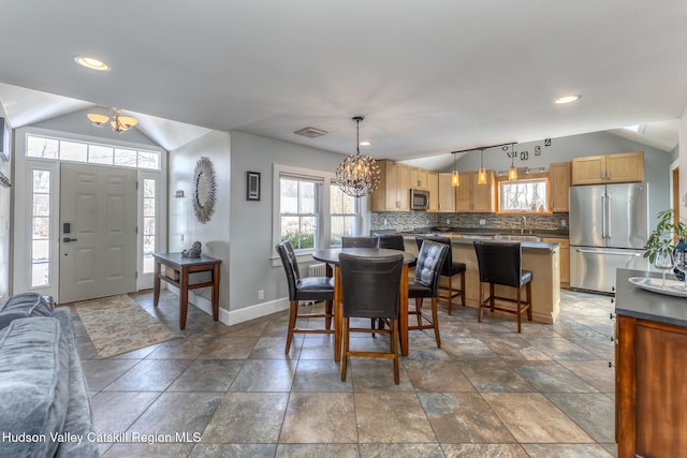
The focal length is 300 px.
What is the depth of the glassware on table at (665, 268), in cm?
170.6
